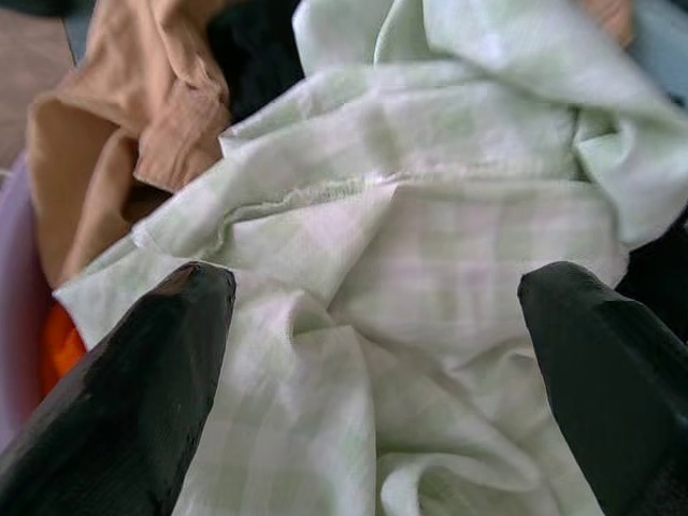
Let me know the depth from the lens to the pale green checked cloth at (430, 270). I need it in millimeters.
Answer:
155 mm
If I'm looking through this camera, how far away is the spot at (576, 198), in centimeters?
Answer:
15.1 cm
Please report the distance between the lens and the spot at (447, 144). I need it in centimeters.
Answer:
15.4 cm
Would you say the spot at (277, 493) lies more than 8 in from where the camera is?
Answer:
No
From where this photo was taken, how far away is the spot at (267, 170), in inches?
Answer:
6.1 in
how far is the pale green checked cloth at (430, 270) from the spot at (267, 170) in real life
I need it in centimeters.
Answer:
6.8 cm
